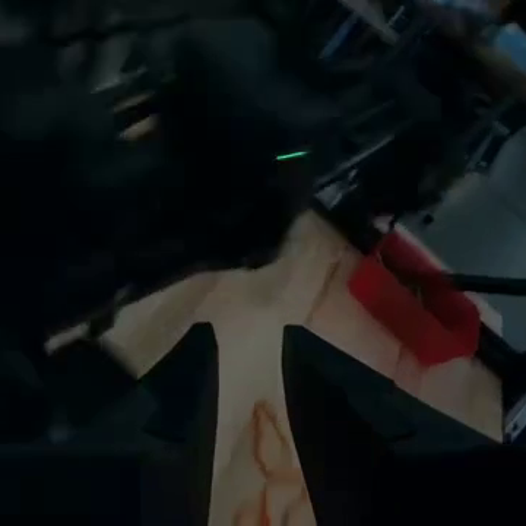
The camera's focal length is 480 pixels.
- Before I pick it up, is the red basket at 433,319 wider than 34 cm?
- No.
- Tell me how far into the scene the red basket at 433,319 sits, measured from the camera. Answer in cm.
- 63 cm.
